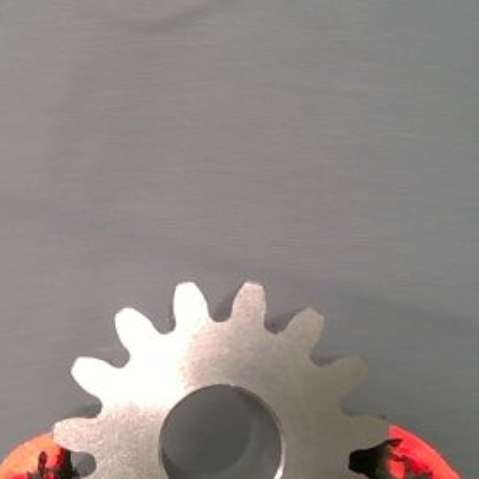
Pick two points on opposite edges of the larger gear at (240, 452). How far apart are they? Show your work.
Actual span ≈ 3.2 cm
Edges: (85, 452), (350, 452)
Span in pixels = 350 - 85 = 265 px
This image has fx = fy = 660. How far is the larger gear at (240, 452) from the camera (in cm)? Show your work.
Distance = focal length × actual span / span in pixels = 660 × 3.2 / 265 = 8.0 cm
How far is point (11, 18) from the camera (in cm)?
18.2
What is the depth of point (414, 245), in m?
0.164
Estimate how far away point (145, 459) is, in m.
0.079
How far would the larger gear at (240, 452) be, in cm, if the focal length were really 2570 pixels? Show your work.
Distance = focal length × actual span / span in pixels = 2570 × 3.2 / 265 = 31.0 cm
